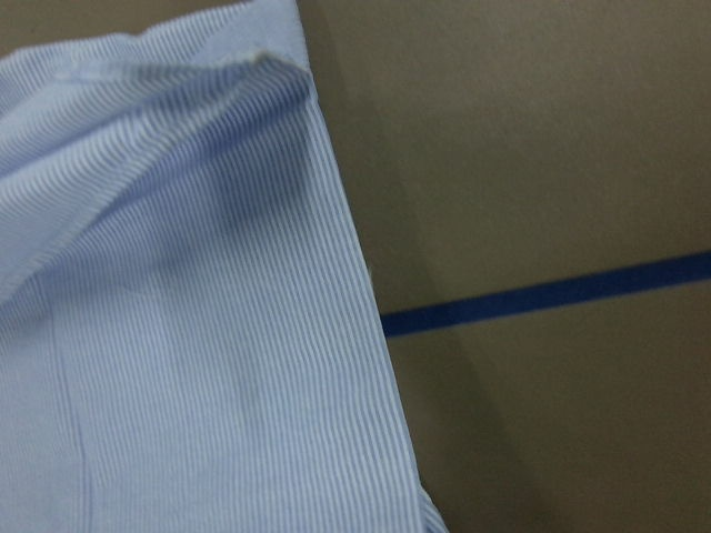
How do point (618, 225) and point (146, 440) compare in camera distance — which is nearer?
point (618, 225)

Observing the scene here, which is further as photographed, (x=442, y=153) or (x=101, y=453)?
(x=101, y=453)

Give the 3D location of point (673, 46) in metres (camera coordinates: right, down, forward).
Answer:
(0.115, -0.079, 0.185)

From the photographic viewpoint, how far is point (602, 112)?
191mm

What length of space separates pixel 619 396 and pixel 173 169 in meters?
0.205

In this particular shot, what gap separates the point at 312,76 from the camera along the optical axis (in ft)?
0.725

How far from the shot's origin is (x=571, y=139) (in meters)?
0.194

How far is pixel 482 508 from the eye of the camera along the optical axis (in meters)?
0.199

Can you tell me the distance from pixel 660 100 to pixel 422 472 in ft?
0.546

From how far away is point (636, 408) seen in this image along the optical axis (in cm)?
18.6

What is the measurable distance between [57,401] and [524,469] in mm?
217

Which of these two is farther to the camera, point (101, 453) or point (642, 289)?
point (101, 453)

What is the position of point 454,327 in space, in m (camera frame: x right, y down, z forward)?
(0.039, 0.025, 0.204)

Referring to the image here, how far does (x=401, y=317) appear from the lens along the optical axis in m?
0.209

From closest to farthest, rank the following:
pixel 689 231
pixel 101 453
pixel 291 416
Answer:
pixel 689 231, pixel 291 416, pixel 101 453

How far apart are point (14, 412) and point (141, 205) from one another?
127 millimetres

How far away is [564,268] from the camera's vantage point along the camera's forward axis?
19.3cm

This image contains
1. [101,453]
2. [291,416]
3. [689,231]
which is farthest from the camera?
[101,453]

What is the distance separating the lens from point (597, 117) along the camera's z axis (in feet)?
0.628

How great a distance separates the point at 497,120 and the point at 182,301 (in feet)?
0.507

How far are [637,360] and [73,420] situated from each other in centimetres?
24.8

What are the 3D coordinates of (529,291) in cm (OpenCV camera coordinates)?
(6.6, 1.0, 19.7)

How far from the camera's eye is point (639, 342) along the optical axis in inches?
7.33
